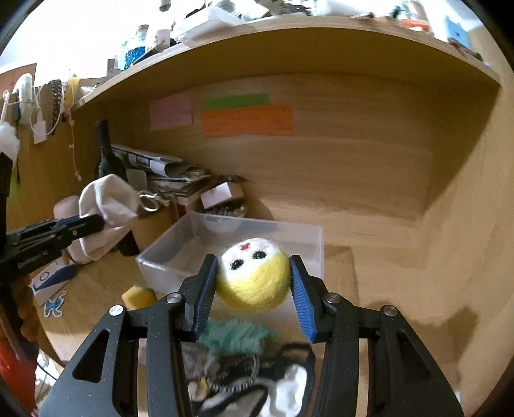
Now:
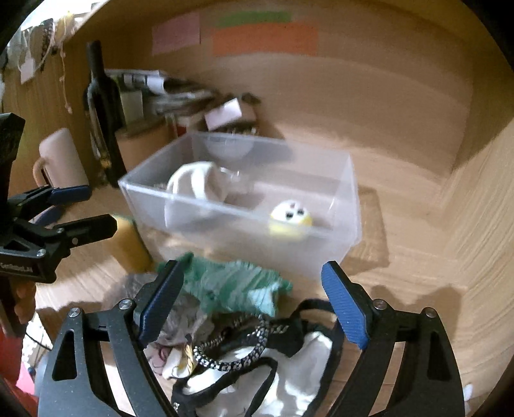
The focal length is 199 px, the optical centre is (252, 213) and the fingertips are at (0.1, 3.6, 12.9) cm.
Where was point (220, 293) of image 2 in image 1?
[224, 341]
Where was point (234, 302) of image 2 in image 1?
[234, 347]
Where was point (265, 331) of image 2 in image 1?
[257, 365]
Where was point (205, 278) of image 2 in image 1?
[212, 332]
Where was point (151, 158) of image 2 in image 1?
[160, 239]
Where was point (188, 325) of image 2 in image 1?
[202, 364]
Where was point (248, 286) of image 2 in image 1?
[243, 335]
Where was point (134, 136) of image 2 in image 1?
[143, 216]
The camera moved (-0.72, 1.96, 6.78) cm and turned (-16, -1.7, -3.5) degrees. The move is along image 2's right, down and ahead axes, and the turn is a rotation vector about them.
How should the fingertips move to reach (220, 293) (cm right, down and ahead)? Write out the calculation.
Match in image 1: (224, 341)
Lens distortion: too large to triangulate
Estimated depth ≈ 13.1 cm
Right of the camera ≈ -2.2 cm
Down from the camera ≈ 5.6 cm
Offset = (right, down, depth) − fingertips = (-2.2, 5.6, 13.1) − (0.1, 3.6, 12.9) = (-2.3, 2.0, 0.2) cm
Would closing now pinch that exact spot? no
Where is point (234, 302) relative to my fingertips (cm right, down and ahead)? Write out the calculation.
Match in image 1: (234, 347)
Lens distortion: too large to triangulate
Estimated depth ≈ 12.6 cm
Right of the camera ≈ -1.2 cm
Down from the camera ≈ 6.1 cm
Offset = (right, down, depth) − fingertips = (-1.2, 6.1, 12.6) − (0.1, 3.6, 12.9) = (-1.3, 2.5, -0.3) cm
Would closing now pinch that exact spot? no
